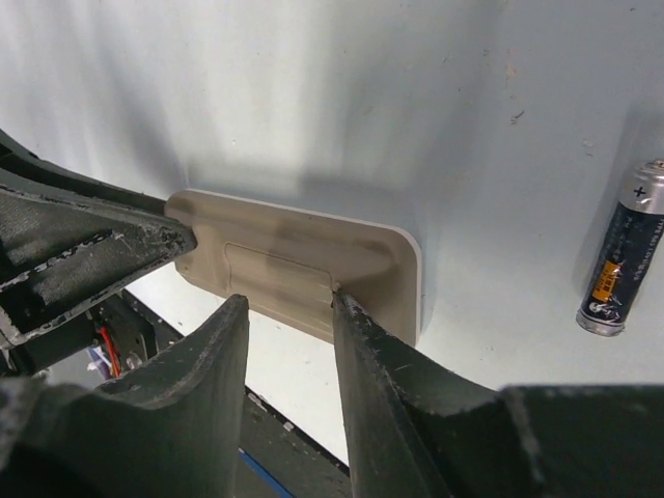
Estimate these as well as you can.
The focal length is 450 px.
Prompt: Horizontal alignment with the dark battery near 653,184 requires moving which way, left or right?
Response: My answer: right.

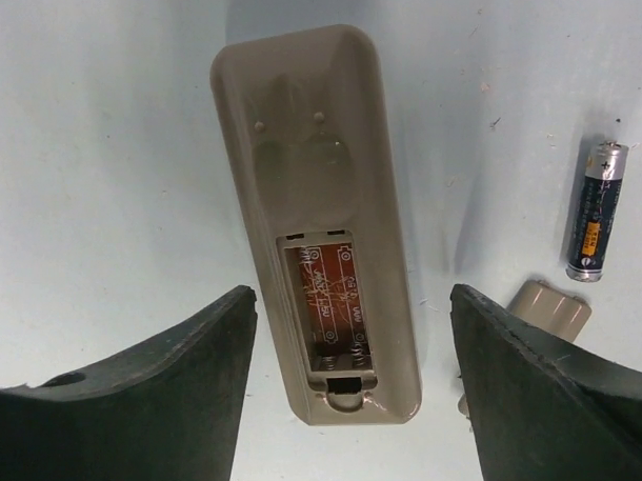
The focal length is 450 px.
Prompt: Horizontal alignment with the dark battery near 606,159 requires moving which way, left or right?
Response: My answer: right.

